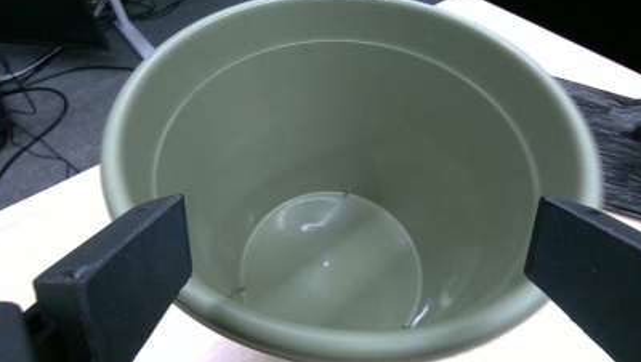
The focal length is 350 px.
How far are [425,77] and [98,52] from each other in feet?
6.050

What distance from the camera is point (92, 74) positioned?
151.5 centimetres

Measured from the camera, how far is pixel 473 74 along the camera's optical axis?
0.200 m

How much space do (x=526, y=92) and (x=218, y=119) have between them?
0.172 m

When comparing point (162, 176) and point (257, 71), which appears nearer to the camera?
point (162, 176)

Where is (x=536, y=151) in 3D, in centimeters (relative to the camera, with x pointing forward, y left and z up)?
(17.5, -11.0, 1.5)

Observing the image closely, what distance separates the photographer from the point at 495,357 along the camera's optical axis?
0.917 ft

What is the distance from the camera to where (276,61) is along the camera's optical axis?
0.712ft

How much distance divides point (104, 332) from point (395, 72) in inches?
8.07

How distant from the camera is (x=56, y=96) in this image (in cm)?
142.9

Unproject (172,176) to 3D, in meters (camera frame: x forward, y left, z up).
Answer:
(0.182, 0.077, 0.002)

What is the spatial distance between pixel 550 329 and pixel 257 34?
13.03 inches

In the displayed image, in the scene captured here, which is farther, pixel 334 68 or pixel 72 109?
pixel 72 109

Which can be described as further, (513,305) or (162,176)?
(162,176)

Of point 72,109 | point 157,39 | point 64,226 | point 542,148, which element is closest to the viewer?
point 542,148

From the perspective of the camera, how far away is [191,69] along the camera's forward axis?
0.632 feet

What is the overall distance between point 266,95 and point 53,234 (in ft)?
0.897

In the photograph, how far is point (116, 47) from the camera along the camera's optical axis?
163.0 centimetres

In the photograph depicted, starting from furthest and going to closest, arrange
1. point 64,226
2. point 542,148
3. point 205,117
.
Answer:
point 64,226 > point 205,117 > point 542,148

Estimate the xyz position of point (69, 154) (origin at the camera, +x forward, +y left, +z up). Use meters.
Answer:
(1.255, 0.898, 0.095)

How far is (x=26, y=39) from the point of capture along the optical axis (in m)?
1.504

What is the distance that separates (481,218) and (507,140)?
0.046m

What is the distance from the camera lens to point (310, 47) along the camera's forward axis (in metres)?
0.218
